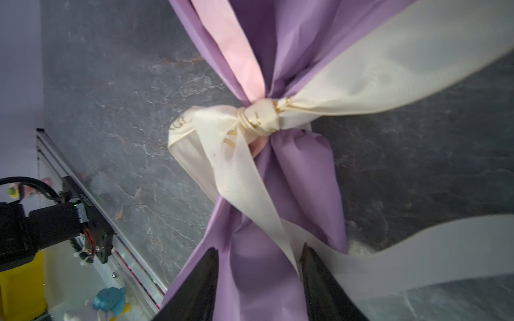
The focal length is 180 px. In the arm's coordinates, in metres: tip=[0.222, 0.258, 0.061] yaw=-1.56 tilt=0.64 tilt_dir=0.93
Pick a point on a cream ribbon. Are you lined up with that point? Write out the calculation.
Cream ribbon: pixel (261, 116)
Spot straight below the gripper: (291, 219)
Offset right in the picture ≈ 0.009 m, after correcting for the viewing angle (in raw pixels, the point is left of the landing spot)
Offset up in the picture ≈ 0.067 m
Picture right, in the arm's axes = (cos(yaw), sin(yaw)) = (cos(-1.56), sin(-1.56)) = (0.011, -1.000)
Picture up, in the arm's axes = (-sin(yaw), cos(yaw)) = (1.000, 0.011)
Move = offset right · picture right + offset up · picture up = 0.009 · (0.011, -1.000) + 0.067 · (1.000, 0.011) = (0.067, -0.008) m
Goal = tip + move = (0.222, 0.258) + (0.067, -0.008) = (0.289, 0.250) m
Length of the move = √(0.067² + (-0.008)²) = 0.067 m
Lined up (within 0.02 m)? 0.067 ≥ 0.02, so no
